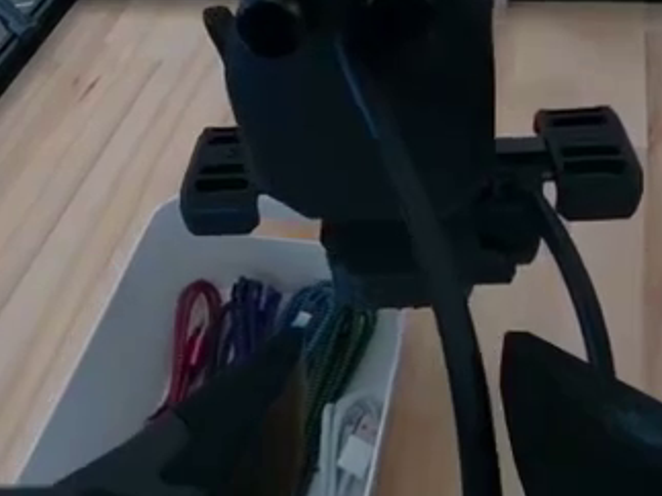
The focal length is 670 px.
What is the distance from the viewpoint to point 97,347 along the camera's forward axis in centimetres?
32.4

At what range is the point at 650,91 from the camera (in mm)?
466

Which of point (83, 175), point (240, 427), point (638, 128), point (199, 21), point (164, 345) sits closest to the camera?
point (240, 427)

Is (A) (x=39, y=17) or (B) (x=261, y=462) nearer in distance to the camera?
(B) (x=261, y=462)

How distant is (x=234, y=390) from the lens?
0.265 ft

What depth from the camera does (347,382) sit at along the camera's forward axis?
0.355 meters

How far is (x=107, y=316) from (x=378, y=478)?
0.510ft

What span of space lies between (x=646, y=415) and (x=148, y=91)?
1.782ft

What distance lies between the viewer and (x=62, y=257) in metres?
0.458

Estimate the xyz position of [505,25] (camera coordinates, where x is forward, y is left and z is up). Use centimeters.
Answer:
(53.7, -14.2, 18.2)

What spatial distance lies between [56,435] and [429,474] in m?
0.176

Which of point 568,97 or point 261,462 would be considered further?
point 568,97

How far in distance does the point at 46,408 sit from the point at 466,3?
347 mm

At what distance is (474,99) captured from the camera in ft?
0.464

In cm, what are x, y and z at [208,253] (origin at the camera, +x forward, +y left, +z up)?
(38.1, 7.0, -0.3)

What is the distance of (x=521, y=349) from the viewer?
0.097m

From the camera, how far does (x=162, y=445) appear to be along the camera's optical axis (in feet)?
0.221
